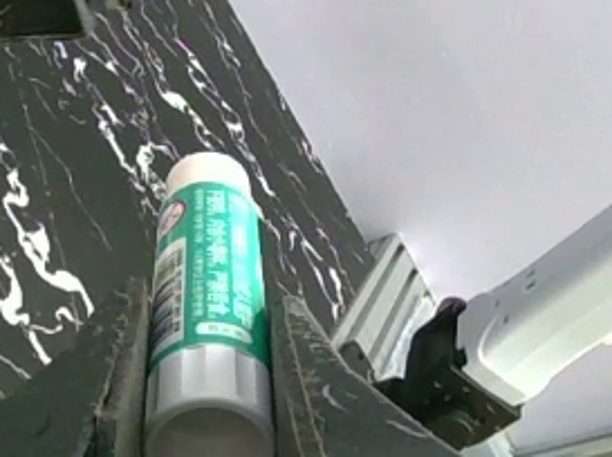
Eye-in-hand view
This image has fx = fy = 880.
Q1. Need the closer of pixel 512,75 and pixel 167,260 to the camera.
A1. pixel 167,260

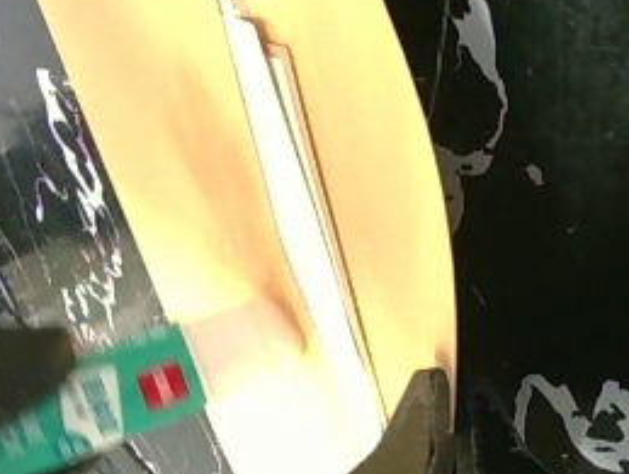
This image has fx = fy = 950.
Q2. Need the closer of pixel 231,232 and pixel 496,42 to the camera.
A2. pixel 496,42

